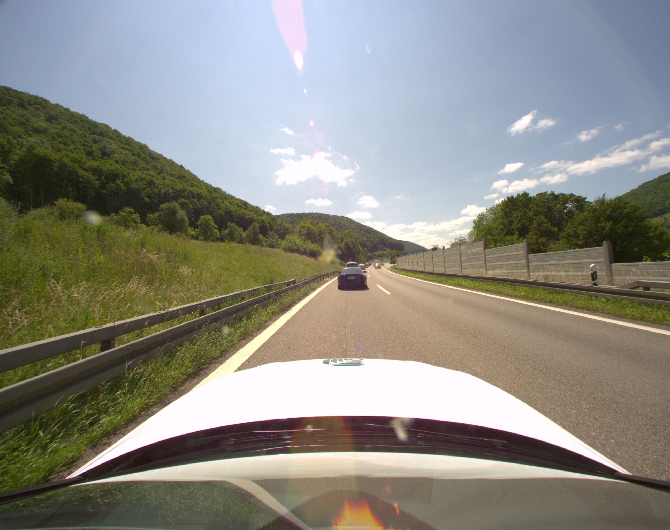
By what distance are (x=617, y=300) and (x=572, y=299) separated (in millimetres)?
1048

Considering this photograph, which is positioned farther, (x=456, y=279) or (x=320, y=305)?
(x=456, y=279)

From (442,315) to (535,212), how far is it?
54533 mm

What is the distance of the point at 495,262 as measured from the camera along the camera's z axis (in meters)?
16.2

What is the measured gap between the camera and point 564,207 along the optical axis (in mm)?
46540

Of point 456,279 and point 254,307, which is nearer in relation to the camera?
point 254,307

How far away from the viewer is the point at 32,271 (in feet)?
17.5

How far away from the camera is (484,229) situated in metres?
70.6

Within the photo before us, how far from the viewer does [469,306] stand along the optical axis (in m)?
8.75

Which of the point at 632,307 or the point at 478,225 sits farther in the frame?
the point at 478,225

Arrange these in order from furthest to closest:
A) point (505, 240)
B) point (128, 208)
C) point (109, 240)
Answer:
point (128, 208), point (505, 240), point (109, 240)

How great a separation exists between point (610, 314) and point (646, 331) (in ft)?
5.66

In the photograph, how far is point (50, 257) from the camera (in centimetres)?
625

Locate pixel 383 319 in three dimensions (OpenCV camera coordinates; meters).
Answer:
(1.21, 1.51, 6.87)

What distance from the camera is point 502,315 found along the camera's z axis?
23.8 feet

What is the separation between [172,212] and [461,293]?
9105cm

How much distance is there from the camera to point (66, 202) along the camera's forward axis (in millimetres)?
60965

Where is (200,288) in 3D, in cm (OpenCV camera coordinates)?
(-473, 85, 852)

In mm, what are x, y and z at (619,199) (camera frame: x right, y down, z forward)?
(36301, -8106, 32476)

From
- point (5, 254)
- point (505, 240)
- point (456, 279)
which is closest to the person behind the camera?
point (5, 254)

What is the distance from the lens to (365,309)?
860 cm

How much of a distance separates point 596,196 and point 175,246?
159 feet

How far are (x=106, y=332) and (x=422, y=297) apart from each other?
35.1 feet
